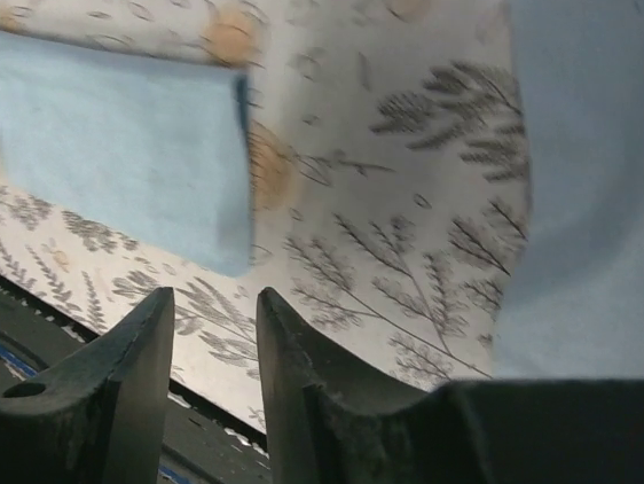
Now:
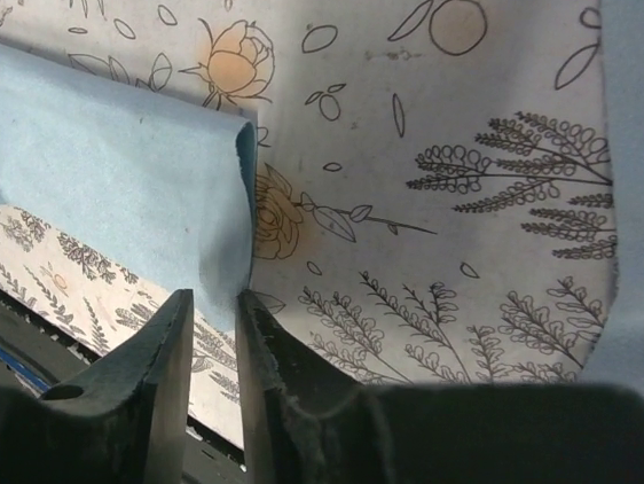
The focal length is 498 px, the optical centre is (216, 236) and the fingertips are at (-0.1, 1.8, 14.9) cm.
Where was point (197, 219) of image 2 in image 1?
[200, 175]
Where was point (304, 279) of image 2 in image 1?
[287, 226]
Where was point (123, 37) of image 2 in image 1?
[139, 18]
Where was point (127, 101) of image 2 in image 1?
[140, 66]
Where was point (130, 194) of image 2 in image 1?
[138, 160]
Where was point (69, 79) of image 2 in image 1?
[88, 55]
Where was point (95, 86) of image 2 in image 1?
[112, 58]
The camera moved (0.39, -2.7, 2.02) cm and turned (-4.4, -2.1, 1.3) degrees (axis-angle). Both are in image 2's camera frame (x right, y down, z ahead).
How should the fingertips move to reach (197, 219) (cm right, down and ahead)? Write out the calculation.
Same point in image 1: (200, 175)
Lens distortion: small
Without the rotation = (200, 175) rotated by (4.4, 2.1, -1.3) degrees = (216, 136)
Parallax in y = 136 - 219 = -83 px
Pixels from centre = 136 - 236 = -100 px
Depth = (focal length * move down - pixels from centre * move ahead) / parallax = (498 * (-2.7) - (-100) * 2.02) / (-83) = (-1344.6 - (-202)) / (-83) = -1142.6 / (-83) = 13.8 cm
Right of the camera = (x - centre x) * depth / focal length = (197 - 216) * 13.8 / 498 = -0.5 cm
Down from the camera = (y - centre y) * depth / focal length = (219 - 236) * 13.8 / 498 = -0.5 cm
From the fingertips = (right, down, depth) - fingertips = (-0.5, -0.5, 13.8) - (-0.1, 1.8, 14.9) = (-0.4, -2.3, -1.1) cm
Between the fingers? no
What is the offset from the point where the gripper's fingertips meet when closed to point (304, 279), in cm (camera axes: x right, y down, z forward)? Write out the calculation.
Same point in image 1: (287, 226)
Lens distortion: small
Without the rotation = (287, 226) rotated by (4.4, 2.1, -1.3) degrees = (305, 186)
Parallax in y = 186 - 279 = -93 px
Pixels from centre = 186 - 236 = -50 px
Depth = (focal length * move down - pixels from centre * move ahead) / parallax = (498 * (-2.7) - (-50) * 2.02) / (-93) = (-1344.6 - (-101)) / (-93) = -1243.6 / (-93) = 13.4 cm
Right of the camera = (x - centre x) * depth / focal length = (304 - 216) * 13.4 / 498 = 2.4 cm
Down from the camera = (y - centre y) * depth / focal length = (279 - 236) * 13.4 / 498 = 1.2 cm
From the fingertips = (right, down, depth) - fingertips = (2.4, 1.2, 13.4) - (-0.1, 1.8, 14.9) = (2.5, -0.6, -1.5) cm
Between the fingers? maybe
